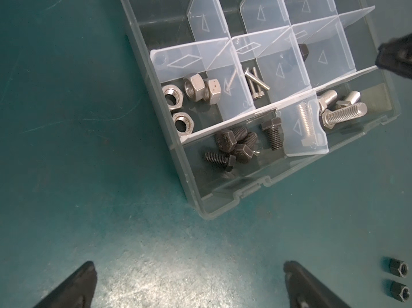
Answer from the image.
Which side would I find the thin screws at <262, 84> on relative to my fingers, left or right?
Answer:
Confirmed: right.
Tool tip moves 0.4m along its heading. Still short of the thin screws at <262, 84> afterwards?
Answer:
Nope.
